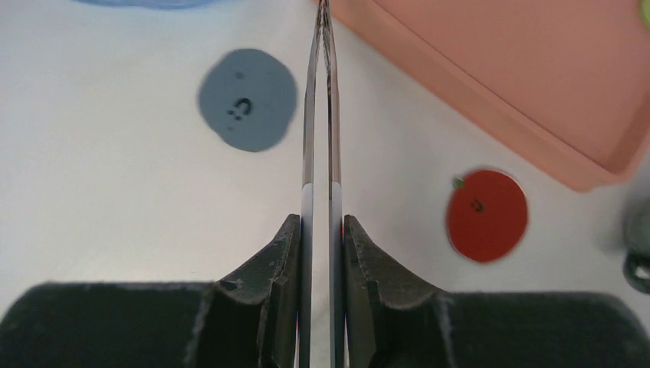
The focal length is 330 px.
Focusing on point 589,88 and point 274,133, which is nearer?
point 274,133

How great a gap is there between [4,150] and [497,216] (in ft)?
1.363

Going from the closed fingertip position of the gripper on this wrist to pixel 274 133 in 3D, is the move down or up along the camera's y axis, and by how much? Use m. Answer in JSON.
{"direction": "up", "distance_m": 0.061}

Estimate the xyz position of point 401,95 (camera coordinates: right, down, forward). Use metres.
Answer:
(0.067, -0.081, 0.303)

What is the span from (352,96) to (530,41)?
17.7 cm

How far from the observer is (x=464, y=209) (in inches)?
11.75

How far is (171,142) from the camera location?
0.897ft

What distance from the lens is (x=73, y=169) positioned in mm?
262

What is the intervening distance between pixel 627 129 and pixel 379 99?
0.781ft

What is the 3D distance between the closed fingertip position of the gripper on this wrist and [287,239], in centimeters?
4.1

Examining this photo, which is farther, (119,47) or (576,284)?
(576,284)

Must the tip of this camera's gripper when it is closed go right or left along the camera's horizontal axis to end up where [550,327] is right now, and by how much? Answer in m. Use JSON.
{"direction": "right", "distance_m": 0.023}

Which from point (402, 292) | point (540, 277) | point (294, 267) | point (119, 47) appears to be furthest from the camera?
point (540, 277)

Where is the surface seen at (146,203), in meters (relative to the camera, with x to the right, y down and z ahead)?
(-0.147, 0.016, 0.266)

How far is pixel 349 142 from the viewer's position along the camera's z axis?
0.960 feet

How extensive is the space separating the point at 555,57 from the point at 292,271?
1.135 feet

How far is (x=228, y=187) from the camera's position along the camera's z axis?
0.276 m

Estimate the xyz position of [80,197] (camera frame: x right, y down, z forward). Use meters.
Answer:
(-0.197, 0.011, 0.260)

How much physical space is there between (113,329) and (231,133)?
261 mm

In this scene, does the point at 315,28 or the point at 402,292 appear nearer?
the point at 402,292

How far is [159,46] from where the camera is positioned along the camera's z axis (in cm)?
28.0

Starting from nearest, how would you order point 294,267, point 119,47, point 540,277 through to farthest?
point 294,267, point 119,47, point 540,277

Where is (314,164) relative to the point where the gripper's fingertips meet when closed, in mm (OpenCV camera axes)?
(-10, -34, 138)

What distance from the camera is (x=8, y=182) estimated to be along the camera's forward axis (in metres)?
0.255

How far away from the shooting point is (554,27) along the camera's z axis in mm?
312

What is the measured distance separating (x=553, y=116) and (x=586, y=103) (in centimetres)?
3.9

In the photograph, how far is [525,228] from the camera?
30.4 cm
